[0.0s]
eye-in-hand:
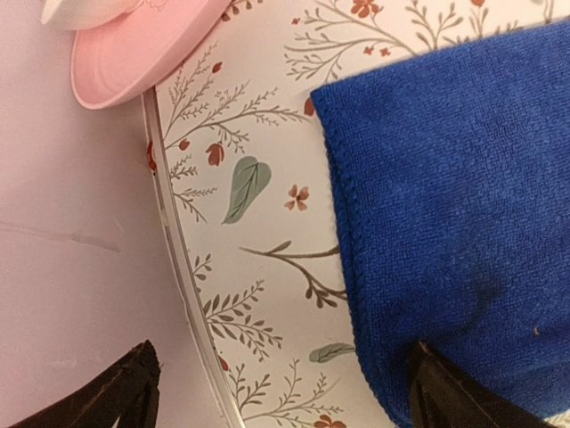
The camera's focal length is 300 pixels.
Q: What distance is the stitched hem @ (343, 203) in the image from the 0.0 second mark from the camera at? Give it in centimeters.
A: around 10.7 cm
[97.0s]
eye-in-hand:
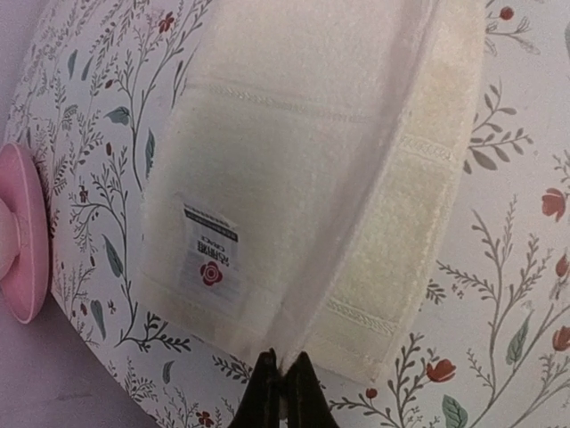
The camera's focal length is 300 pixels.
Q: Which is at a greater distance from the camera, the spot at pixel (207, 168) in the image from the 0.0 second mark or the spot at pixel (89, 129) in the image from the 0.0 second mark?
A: the spot at pixel (89, 129) in the image from the 0.0 second mark
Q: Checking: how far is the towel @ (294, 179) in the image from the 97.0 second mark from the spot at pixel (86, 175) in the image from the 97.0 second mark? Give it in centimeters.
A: around 17.0 cm
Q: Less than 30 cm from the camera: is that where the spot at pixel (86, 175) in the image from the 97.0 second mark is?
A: yes
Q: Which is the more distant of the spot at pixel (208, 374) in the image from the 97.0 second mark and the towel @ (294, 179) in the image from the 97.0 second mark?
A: the spot at pixel (208, 374) in the image from the 97.0 second mark
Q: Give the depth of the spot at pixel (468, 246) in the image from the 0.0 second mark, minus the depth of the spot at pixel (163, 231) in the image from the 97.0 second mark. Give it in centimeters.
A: -7.5 cm
